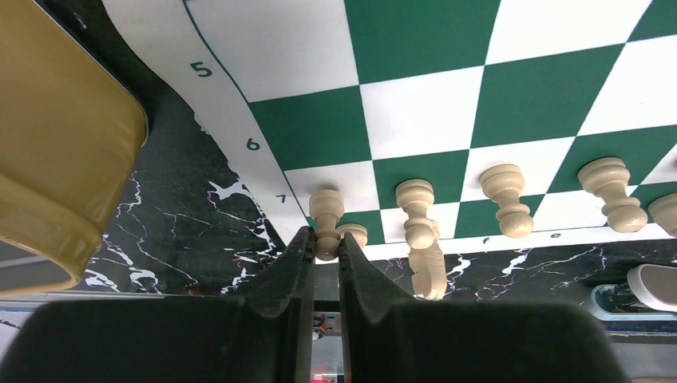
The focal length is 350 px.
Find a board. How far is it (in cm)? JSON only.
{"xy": [354, 96], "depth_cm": 11.0}
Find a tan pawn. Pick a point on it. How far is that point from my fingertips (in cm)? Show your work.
Where the fingertips would meet: at (326, 236), depth ≈ 14.9 cm
Tan pawn: at (603, 175), depth ≈ 13.0 cm
Ahead = object depth − fingertip depth = 13.0 − 14.9 = -1.9 cm
Right of the fingertips ≈ 10.6 cm
Down from the fingertips ≈ -2.5 cm
Total distance = √(ahead² + right² + down²) = √((-1.9)² + 10.6² + (-2.5)²) = 11.1 cm
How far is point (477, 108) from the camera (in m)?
0.113
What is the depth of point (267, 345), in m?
0.044
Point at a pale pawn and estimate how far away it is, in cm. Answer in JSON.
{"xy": [325, 199], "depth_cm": 14.9}
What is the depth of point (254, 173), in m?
0.145
